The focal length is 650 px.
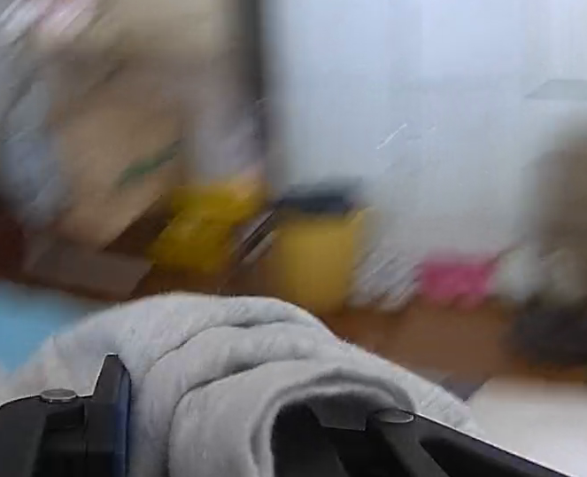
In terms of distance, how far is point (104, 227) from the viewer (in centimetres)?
160.7

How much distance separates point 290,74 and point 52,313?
1207 mm

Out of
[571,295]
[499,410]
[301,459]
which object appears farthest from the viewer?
[571,295]

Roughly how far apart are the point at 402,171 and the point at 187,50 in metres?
0.71

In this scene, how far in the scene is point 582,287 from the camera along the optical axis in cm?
156.6

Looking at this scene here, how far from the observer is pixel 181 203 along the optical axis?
1843mm

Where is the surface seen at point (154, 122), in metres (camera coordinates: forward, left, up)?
(1.690, 0.358, 0.302)

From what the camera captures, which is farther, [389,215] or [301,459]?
[389,215]

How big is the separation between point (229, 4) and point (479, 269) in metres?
0.99

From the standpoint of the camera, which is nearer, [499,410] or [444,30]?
[499,410]

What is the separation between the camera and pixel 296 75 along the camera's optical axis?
5.637 feet

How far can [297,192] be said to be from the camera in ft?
5.14

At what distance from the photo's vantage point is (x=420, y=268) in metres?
1.74

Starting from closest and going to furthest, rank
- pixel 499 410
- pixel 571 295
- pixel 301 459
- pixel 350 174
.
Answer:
pixel 301 459 < pixel 499 410 < pixel 571 295 < pixel 350 174

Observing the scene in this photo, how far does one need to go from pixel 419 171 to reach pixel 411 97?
0.645 feet

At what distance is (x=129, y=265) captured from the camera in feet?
5.79

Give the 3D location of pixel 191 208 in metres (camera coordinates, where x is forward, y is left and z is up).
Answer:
(1.833, 0.282, 0.082)

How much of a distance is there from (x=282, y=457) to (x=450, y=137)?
1.70m

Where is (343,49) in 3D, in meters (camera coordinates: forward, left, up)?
(1.671, -0.139, 0.483)

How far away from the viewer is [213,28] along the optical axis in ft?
6.02

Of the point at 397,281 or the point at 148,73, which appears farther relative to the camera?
the point at 148,73

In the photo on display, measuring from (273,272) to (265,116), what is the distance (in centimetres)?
44.6

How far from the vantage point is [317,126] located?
1751 mm
